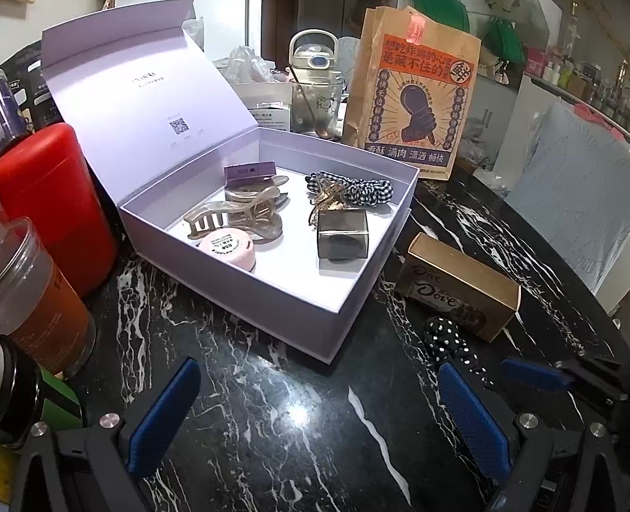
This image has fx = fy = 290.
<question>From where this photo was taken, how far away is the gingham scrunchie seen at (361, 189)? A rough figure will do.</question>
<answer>313 mm</answer>
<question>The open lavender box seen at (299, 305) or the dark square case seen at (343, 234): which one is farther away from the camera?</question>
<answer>the dark square case</answer>
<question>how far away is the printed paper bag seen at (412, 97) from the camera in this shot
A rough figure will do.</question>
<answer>319 mm</answer>
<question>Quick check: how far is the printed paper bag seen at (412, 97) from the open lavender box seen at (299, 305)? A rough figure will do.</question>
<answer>311 mm</answer>
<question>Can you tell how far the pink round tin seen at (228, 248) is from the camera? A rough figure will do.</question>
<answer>235 mm</answer>
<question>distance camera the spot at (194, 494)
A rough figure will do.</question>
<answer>119 mm</answer>
